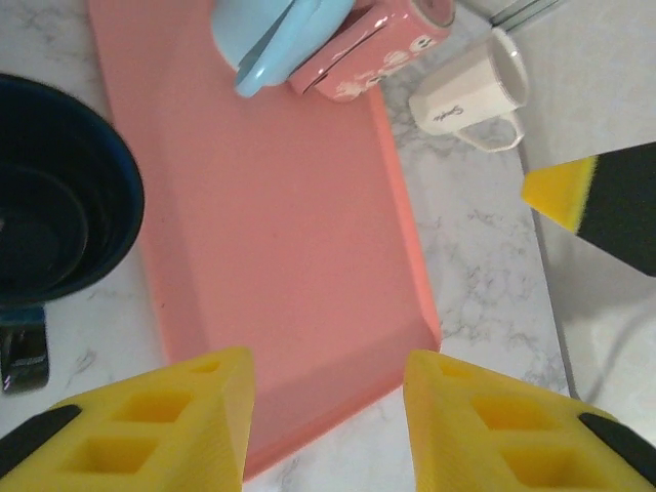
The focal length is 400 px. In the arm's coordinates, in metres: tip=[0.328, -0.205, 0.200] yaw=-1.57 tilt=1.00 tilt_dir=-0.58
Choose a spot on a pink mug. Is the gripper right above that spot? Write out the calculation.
Pink mug: pixel (383, 35)
Going straight down, the gripper lands at: (122, 356)
Error right in the picture ≈ 0.130 m
Error up in the picture ≈ 0.242 m
Picture right, in the arm's axes = (cos(yaw), sin(yaw)) = (cos(-1.57), sin(-1.57)) = (0.001, -1.000)
Picture up, in the arm's axes = (-sin(yaw), cos(yaw)) = (1.000, 0.001)
Move = error right * picture right + error up * picture up = 0.130 * (0.001, -1.000) + 0.242 * (1.000, 0.001) = (0.242, -0.130) m
New position = tip + move = (0.328, -0.205) + (0.242, -0.130) = (0.570, -0.335) m
Distance to move = sqrt(0.242^2 + (-0.130)^2) = 0.275 m
Lined up (within 0.02 m)? 0.275 >= 0.02, so no
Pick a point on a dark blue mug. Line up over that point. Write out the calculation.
Dark blue mug: pixel (72, 189)
Going straight down, the gripper lands at: (122, 356)
Error right in the picture ≈ -0.041 m
Error up in the picture ≈ 0.091 m
Picture right, in the arm's axes = (cos(yaw), sin(yaw)) = (cos(-1.57), sin(-1.57)) = (0.001, -1.000)
Picture up, in the arm's axes = (-sin(yaw), cos(yaw)) = (1.000, 0.001)
Move = error right * picture right + error up * picture up = -0.041 * (0.001, -1.000) + 0.091 * (1.000, 0.001) = (0.091, 0.041) m
New position = tip + move = (0.328, -0.205) + (0.091, 0.041) = (0.419, -0.164) m
Distance to move = sqrt(0.091^2 + 0.041^2) = 0.100 m
Lined up before moving (within 0.02 m)? 0.100 >= 0.02, so no
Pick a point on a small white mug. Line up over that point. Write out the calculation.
Small white mug: pixel (482, 86)
Going straight down, the gripper lands at: (122, 356)
Error right in the picture ≈ 0.270 m
Error up in the picture ≈ 0.263 m
Picture right, in the arm's axes = (cos(yaw), sin(yaw)) = (cos(-1.57), sin(-1.57)) = (0.001, -1.000)
Picture up, in the arm's axes = (-sin(yaw), cos(yaw)) = (1.000, 0.001)
Move = error right * picture right + error up * picture up = 0.270 * (0.001, -1.000) + 0.263 * (1.000, 0.001) = (0.263, -0.270) m
New position = tip + move = (0.328, -0.205) + (0.263, -0.270) = (0.591, -0.475) m
Distance to move = sqrt(0.263^2 + (-0.270)^2) = 0.377 m
Lined up before moving (within 0.02 m)? 0.377 >= 0.02, so no
